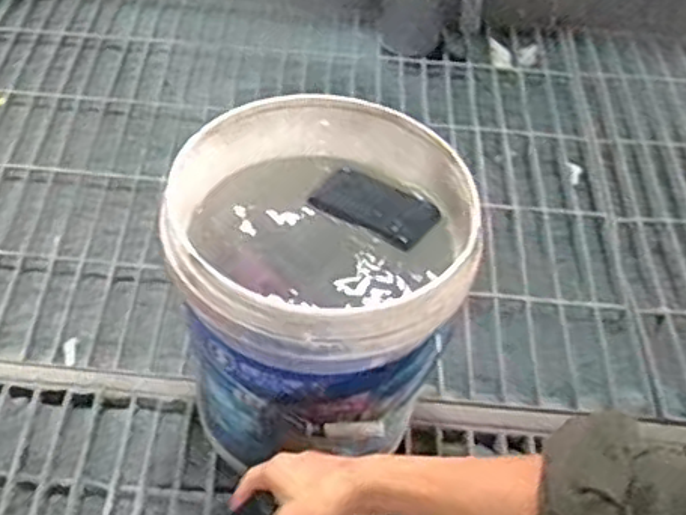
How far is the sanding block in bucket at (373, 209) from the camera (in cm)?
92.9
